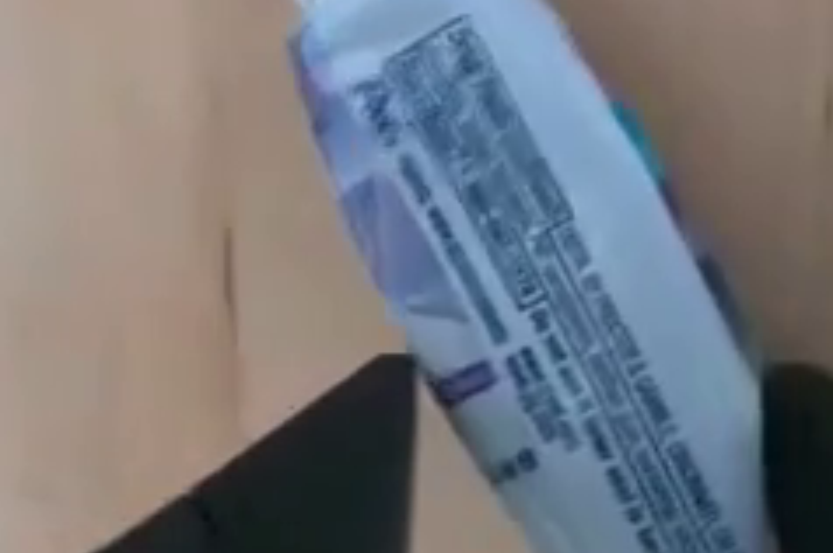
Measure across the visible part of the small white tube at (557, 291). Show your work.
Actual size ≈ 2.3 cm
Edge pixels: (422, 369), (677, 223)
Size in pixels = sqrt((677 - 422)^2 + (369 - 223)^2) = 294 px
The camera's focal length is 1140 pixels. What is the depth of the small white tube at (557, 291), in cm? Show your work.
Distance = focal length * actual size / size in pixels = 1140 * 2.3 / 294 = 8.9 cm
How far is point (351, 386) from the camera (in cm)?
9.6
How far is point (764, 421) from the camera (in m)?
0.099
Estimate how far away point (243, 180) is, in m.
0.119
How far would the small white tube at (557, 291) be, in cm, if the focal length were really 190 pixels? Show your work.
Distance = focal length * actual size / size in pixels = 190 * 2.3 / 294 = 1.5 cm
